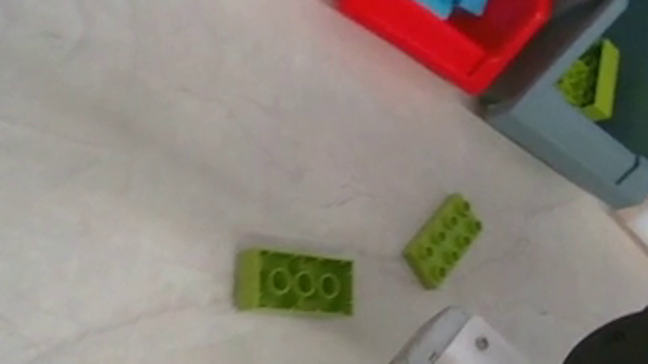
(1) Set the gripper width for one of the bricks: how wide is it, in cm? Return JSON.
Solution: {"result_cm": 3.2}
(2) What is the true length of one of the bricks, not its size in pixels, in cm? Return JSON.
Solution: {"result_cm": 6.7}
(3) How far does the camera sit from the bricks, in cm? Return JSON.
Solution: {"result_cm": 38.8}
